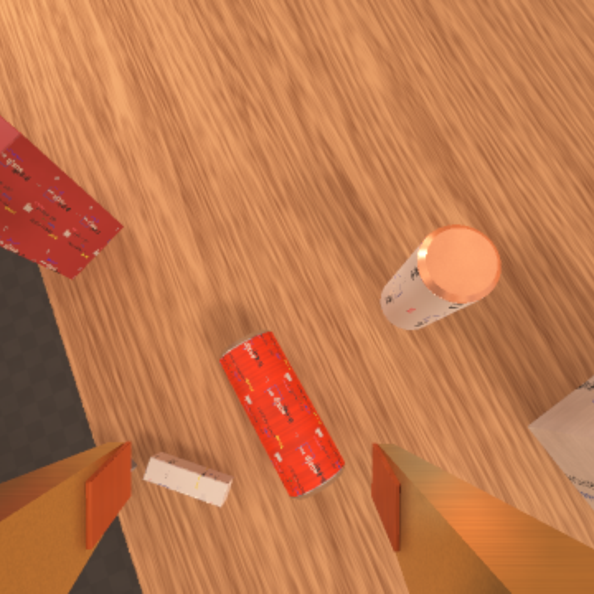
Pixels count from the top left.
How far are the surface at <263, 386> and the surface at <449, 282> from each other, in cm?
16.2 cm
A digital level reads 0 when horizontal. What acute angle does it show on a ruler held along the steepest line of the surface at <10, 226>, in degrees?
90°
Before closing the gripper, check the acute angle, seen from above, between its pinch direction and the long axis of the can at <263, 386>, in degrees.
60°
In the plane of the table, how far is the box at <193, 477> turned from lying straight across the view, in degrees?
17°
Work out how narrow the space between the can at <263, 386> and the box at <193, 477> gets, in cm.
4.0 cm
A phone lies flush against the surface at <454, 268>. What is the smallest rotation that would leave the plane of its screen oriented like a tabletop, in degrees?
0°
